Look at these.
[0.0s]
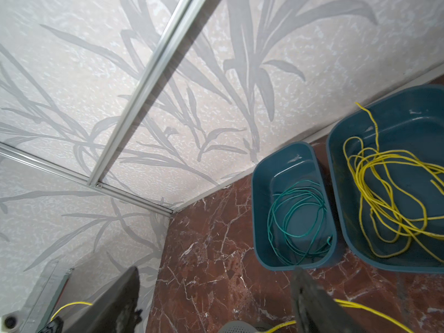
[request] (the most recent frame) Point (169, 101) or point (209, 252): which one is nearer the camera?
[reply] point (169, 101)
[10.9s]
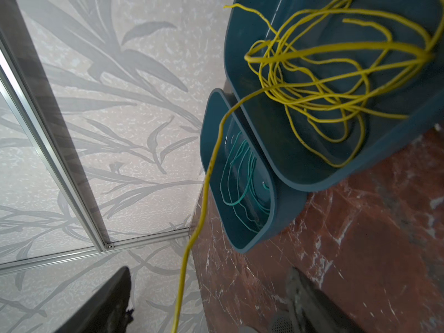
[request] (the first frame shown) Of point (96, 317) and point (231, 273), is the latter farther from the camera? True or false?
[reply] true
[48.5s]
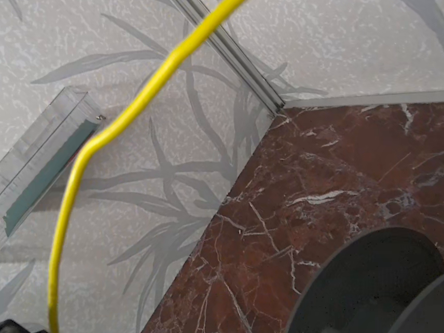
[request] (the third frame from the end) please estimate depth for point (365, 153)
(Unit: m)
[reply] I'd estimate 0.369 m.
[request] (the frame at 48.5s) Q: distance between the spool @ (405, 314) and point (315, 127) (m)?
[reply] Around 0.513 m.
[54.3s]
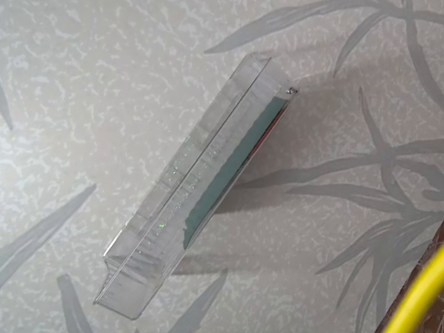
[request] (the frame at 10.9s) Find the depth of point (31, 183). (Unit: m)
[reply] Depth: 0.448 m.
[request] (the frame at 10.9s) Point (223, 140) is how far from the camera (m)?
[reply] Estimated at 0.427 m.
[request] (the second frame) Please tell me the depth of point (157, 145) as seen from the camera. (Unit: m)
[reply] Somewhere near 0.501 m.
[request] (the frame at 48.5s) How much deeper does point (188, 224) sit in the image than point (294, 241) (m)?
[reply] It's 0.223 m farther away.
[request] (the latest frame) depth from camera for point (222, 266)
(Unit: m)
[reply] Close to 0.648 m.
